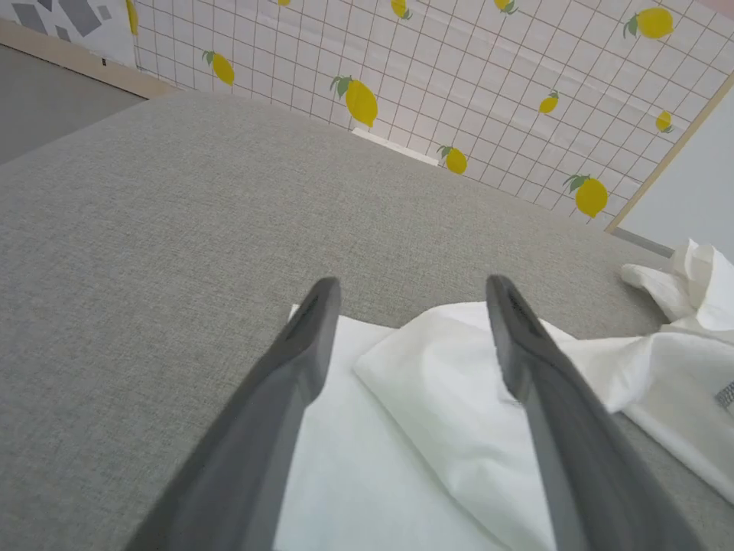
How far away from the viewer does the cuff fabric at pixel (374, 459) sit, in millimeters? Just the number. 164
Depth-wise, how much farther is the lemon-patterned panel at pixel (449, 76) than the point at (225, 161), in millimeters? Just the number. 462
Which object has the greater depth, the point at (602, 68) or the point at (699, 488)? point at (602, 68)
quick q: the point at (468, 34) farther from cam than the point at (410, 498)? yes
